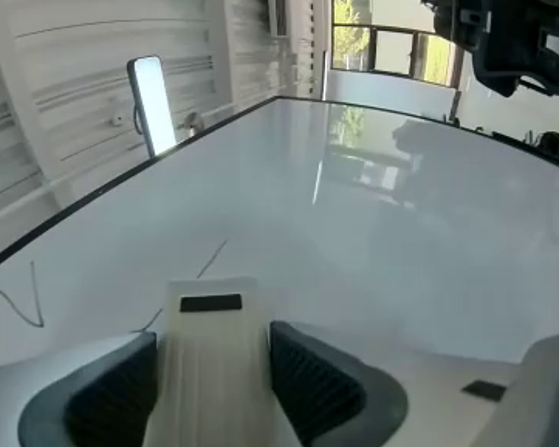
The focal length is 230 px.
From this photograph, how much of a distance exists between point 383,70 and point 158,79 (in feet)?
10.334

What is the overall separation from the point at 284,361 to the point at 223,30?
2.170 m

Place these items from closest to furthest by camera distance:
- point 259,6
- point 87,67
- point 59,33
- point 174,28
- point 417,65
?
point 59,33
point 87,67
point 174,28
point 259,6
point 417,65

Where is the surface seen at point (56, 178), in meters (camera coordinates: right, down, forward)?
(-1.031, -0.212, 0.772)

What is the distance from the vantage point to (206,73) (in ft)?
5.484

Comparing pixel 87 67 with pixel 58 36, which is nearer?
pixel 58 36

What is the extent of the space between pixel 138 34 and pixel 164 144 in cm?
81.4

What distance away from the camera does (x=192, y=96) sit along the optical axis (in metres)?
1.619

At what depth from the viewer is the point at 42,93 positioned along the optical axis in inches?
26.22

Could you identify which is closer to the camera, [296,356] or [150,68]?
[296,356]

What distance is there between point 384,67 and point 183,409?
383.7 centimetres

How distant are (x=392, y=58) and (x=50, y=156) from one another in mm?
3797

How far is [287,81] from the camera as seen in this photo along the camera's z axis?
2.677 metres

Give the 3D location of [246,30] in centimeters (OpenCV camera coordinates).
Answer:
(-21.4, -186.0, 185.3)

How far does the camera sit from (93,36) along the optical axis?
30.87 inches

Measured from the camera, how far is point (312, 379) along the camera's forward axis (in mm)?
74

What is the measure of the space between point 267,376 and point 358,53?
385.7cm

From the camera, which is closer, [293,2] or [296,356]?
[296,356]

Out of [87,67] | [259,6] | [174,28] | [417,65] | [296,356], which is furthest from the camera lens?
[417,65]

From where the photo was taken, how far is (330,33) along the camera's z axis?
9.086ft

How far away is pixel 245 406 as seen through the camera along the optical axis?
0.086 meters

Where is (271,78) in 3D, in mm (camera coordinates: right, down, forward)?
(-24, -1699, 2500)

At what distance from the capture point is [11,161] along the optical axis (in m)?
0.621
